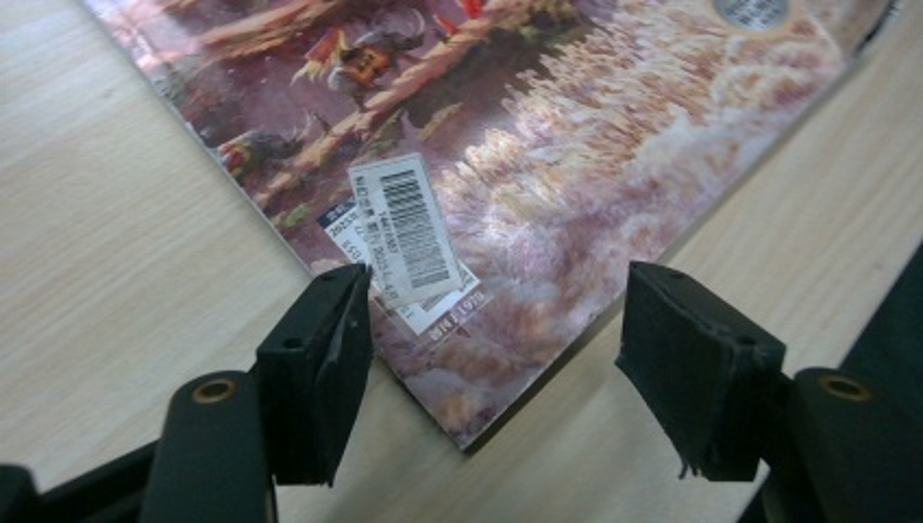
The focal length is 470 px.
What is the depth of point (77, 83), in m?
0.141
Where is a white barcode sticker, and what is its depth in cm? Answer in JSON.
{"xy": [408, 232], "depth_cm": 12.7}
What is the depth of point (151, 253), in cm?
12.1
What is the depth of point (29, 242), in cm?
12.1
